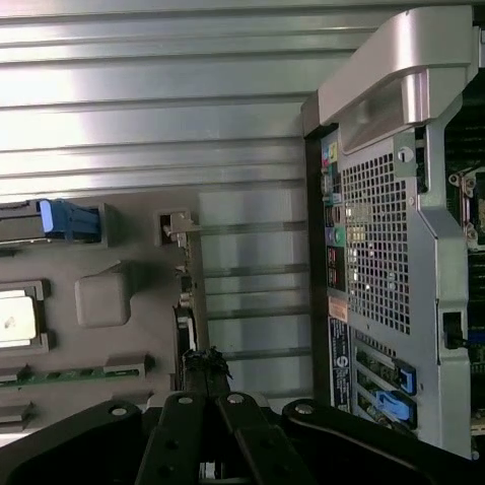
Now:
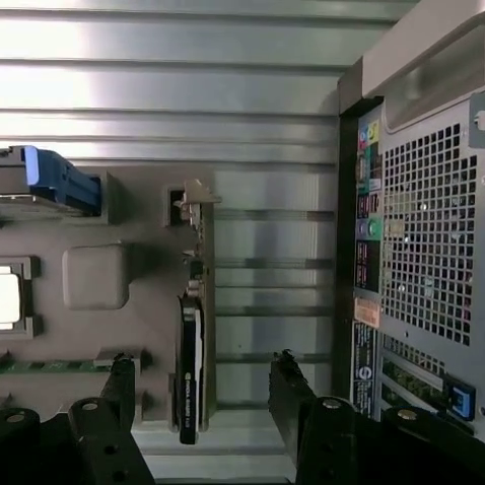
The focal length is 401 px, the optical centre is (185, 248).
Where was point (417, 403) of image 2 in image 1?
[383, 384]
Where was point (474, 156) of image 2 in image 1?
[403, 181]
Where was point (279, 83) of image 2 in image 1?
[250, 112]
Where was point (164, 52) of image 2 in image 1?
[147, 91]
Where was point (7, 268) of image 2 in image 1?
[22, 291]
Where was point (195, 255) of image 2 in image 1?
[185, 270]
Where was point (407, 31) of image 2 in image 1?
[348, 75]
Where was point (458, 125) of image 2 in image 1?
[391, 154]
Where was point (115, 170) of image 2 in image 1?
[110, 199]
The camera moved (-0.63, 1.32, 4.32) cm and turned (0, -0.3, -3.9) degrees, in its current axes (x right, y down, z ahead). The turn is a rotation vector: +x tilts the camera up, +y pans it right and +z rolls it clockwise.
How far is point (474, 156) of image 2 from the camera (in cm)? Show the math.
Match in image 1: (403, 181)
Lens distortion: small
With the camera's turn undone = (403, 181) rotated by (0, 0.3, 3.9) degrees = (410, 196)
Shift in x = 410 − 474 = -64 px
Pixels from centre = 410 − 185 = 225 px
Depth = (focal length × move right − pixels from centre × move ahead) ÷ shift = (401 × (-0.63) − 225 × 4.32) ÷ (-64) = (-252.63 − 972) ÷ (-64) = -1224.63 ÷ (-64) = 19.1 cm
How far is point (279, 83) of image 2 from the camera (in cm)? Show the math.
Match in image 1: (250, 112)
Lens distortion: small
With the camera's turn undone = (250, 112) rotated by (0, 0.3, 3.9) degrees = (261, 117)
Shift in y = 117 − 83 = 34 px
Pixels from centre = 117 − 248 = -131 px
Depth = (focal length × move down − pixels from centre × move ahead) ÷ shift = (401 × 1.32 − (-131) × 4.32) ÷ 34 = (529.32 − (-565.92)) ÷ 34 = 1095.24 ÷ 34 = 32.2 cm
